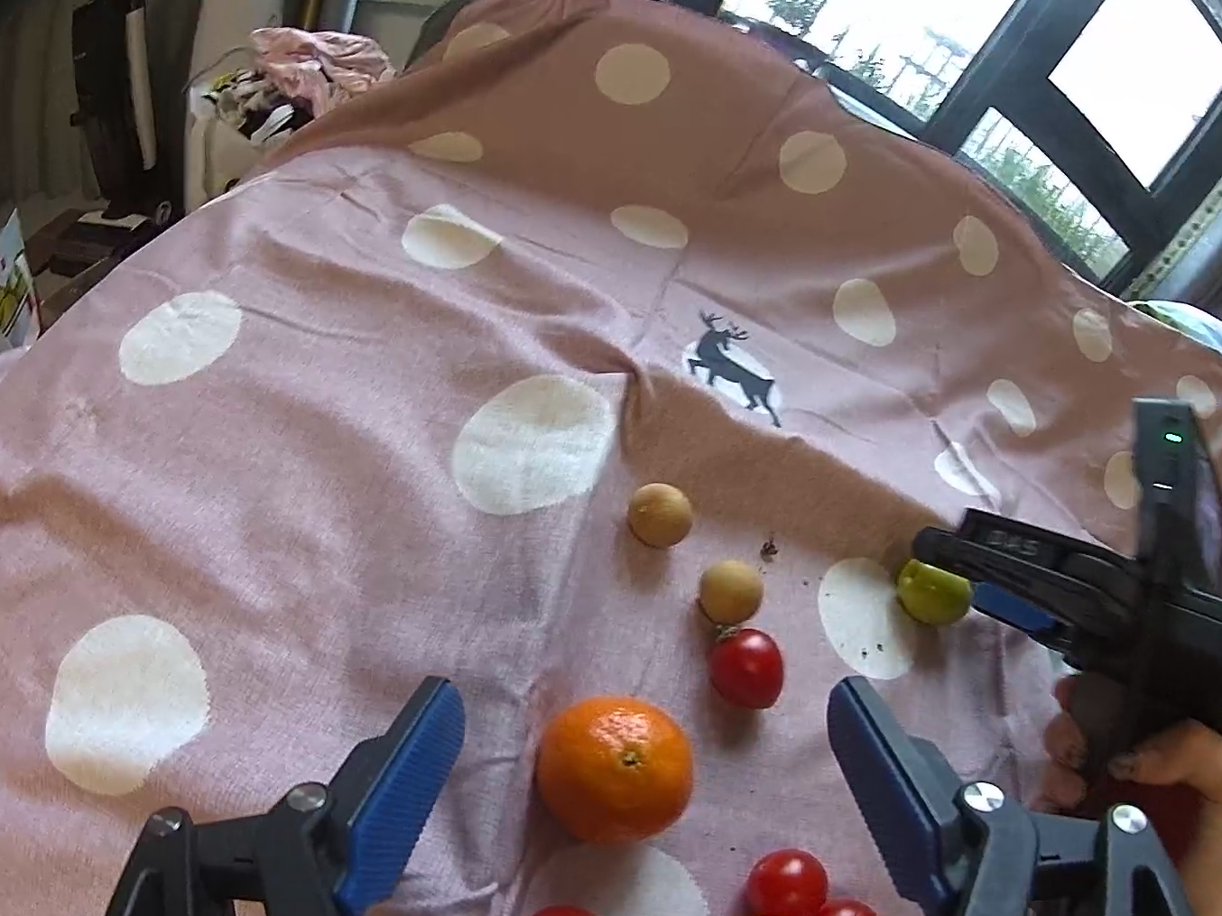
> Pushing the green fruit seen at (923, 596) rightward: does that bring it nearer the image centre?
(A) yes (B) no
(B) no
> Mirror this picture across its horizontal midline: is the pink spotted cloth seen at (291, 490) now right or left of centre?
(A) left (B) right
(A) left
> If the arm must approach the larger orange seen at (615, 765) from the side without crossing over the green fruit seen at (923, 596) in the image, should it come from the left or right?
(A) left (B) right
(A) left
